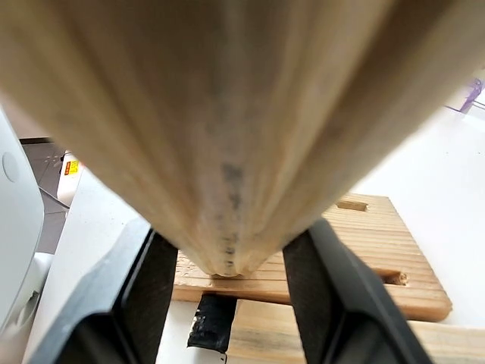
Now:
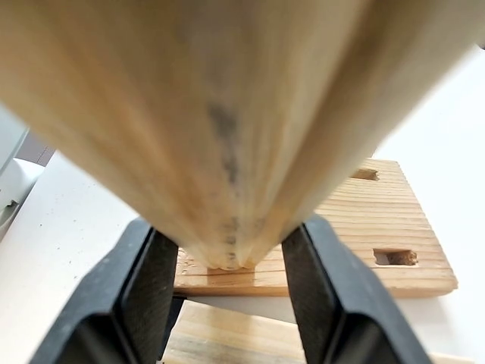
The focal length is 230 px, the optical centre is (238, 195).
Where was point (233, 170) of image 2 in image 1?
moved
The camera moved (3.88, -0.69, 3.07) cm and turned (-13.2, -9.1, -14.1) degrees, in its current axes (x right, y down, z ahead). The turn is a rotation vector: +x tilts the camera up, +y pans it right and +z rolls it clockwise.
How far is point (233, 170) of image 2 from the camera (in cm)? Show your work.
Same point in image 1: it moved, so can't triangulate
Estimated depth: about 5.0 cm
